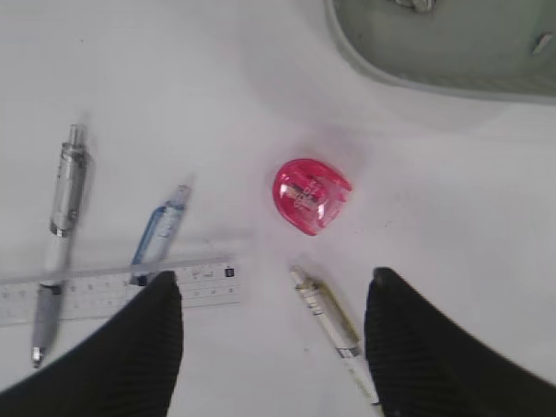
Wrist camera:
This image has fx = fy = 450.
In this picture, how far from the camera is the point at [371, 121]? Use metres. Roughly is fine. about 0.25 m
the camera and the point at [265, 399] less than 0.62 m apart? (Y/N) Y
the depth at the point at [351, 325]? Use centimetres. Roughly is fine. about 27 cm
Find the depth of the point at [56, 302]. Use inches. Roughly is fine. about 11 in
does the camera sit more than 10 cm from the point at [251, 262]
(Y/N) Y
